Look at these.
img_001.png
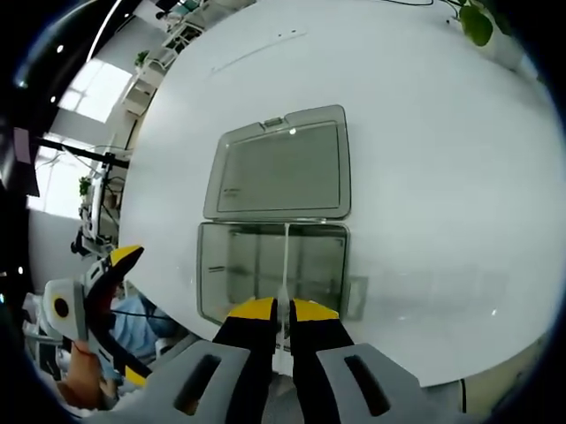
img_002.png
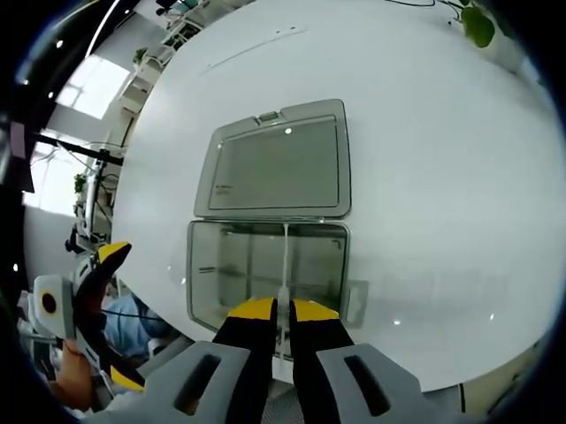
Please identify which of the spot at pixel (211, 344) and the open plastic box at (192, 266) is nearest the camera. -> The spot at pixel (211, 344).
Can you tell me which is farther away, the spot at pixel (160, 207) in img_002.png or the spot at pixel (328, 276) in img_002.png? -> The spot at pixel (160, 207) in img_002.png.
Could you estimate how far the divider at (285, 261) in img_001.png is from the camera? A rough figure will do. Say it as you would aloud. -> Nineteen centimetres.
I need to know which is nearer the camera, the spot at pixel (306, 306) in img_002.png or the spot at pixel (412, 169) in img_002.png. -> The spot at pixel (306, 306) in img_002.png.
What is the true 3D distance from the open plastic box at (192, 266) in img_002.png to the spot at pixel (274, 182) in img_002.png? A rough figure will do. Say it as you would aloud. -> Thirteen centimetres.
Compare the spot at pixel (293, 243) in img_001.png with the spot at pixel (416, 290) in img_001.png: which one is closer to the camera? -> The spot at pixel (416, 290) in img_001.png.
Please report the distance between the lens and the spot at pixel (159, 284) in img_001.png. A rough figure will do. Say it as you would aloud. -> Thirty-one centimetres.
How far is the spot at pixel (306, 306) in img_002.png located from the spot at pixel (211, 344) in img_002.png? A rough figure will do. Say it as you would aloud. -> Six centimetres.
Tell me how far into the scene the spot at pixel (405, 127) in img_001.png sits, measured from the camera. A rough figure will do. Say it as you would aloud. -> Fifteen centimetres.
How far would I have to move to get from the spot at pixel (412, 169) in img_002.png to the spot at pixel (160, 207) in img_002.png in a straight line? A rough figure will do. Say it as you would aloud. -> Thirty-nine centimetres.
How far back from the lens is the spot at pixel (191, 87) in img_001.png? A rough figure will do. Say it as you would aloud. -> Thirty-eight centimetres.
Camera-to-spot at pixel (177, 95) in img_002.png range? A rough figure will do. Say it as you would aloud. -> Thirty-seven centimetres.
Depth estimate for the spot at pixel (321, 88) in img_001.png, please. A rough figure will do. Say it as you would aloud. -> Twenty centimetres.
